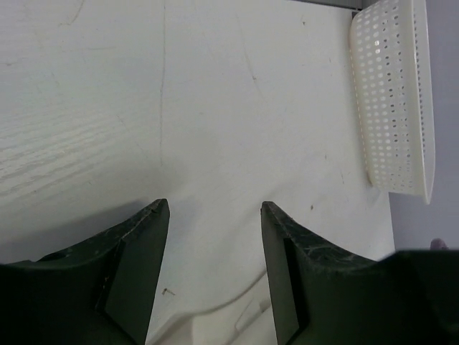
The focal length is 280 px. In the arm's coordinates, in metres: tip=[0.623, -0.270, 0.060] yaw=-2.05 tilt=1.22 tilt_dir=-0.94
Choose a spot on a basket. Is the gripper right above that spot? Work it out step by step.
Basket: at (389, 34)
Spot straight below the gripper: (177, 207)
Error right in the image ≈ 0.310 m
Error up in the image ≈ 0.237 m
Image right, in the arm's axes = (cos(yaw), sin(yaw)) = (cos(-2.05), sin(-2.05)) = (-0.461, -0.887)
Image up, in the arm's axes = (-sin(yaw), cos(yaw)) = (0.887, -0.461)
Move = error right · image right + error up · image up = 0.310 · (-0.461, -0.887) + 0.237 · (0.887, -0.461) = (0.067, -0.384) m
New position = tip + move = (0.623, -0.270) + (0.067, -0.384) = (0.690, -0.654) m
Distance to move = √(0.067² + (-0.384)²) = 0.390 m
Lined up (within 0.02 m)? 0.390 ≥ 0.02, so no
